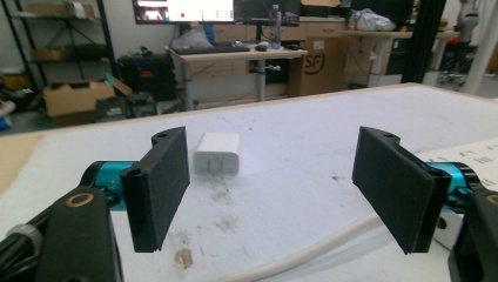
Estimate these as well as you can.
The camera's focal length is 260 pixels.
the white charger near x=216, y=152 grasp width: 4.6 centimeters
